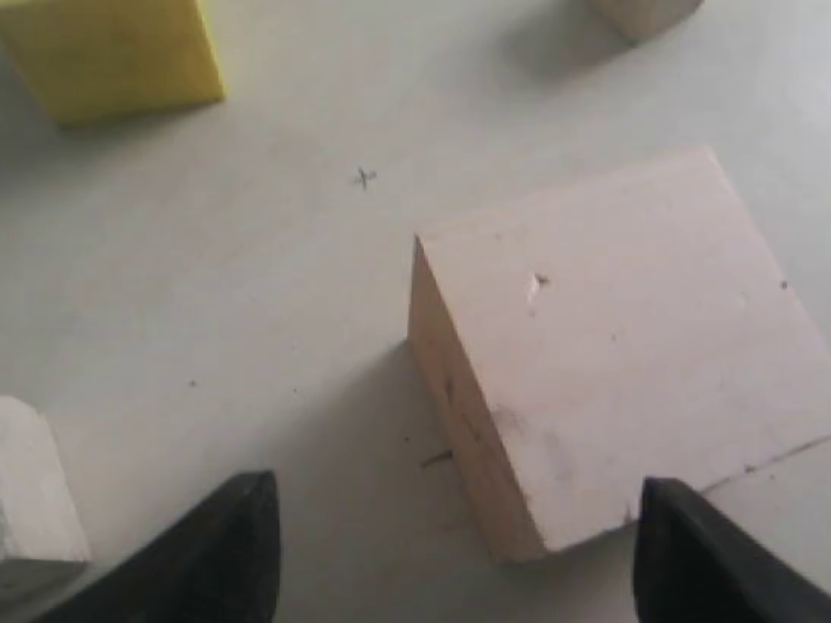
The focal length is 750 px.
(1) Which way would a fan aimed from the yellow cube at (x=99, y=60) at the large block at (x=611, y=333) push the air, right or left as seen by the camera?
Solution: Right.
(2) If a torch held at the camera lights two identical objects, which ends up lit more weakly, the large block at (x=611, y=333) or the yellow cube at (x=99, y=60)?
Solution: The yellow cube.
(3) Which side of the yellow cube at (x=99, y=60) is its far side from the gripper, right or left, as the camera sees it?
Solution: Left.
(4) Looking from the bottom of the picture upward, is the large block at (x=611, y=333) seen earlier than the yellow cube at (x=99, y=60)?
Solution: Yes.
